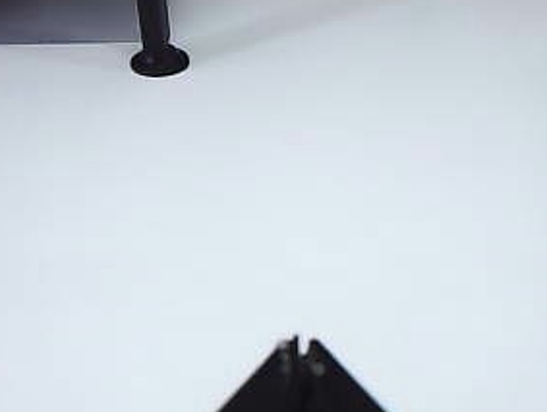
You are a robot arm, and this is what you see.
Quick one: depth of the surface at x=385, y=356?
Approx. 27.6cm.

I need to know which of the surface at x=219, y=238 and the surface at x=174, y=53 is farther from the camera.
The surface at x=174, y=53.

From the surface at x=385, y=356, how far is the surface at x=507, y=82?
Approx. 19.4cm.

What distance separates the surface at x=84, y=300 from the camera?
Approx. 30.2cm.

